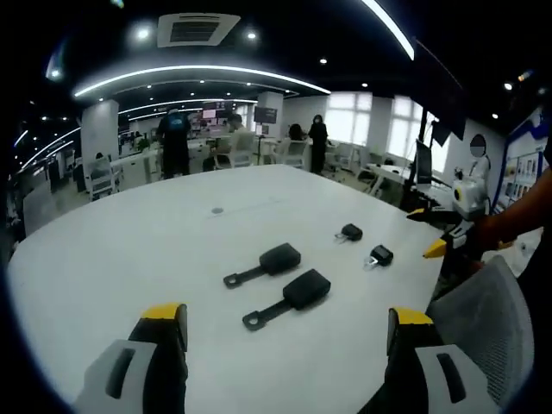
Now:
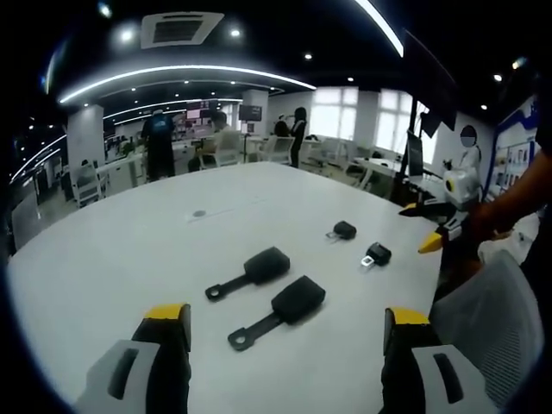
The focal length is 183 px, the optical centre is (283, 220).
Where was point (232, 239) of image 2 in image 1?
[248, 234]
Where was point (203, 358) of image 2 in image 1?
[219, 337]
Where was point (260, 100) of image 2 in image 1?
[275, 102]
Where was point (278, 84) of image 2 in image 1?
[293, 88]
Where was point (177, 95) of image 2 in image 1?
[192, 94]
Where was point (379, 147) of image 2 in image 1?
[392, 153]
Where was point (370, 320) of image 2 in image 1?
[370, 312]
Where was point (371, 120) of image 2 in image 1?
[384, 126]
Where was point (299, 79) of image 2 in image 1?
[314, 83]
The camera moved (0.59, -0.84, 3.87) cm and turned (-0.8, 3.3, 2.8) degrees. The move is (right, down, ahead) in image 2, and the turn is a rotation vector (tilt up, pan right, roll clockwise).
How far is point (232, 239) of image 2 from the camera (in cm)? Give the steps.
Match in image 1: (248, 234)
Lens distortion: small
Without the rotation = (248, 234) rotated by (0.8, -3.3, -2.8) degrees = (238, 234)
Disparity in x = 238 - 232 = 6 px, too small to triangulate
Depth by eye: about 39.2 cm
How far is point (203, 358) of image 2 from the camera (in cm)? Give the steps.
Match in image 1: (219, 337)
Lens distortion: too large to triangulate
Depth by eye: about 16.3 cm
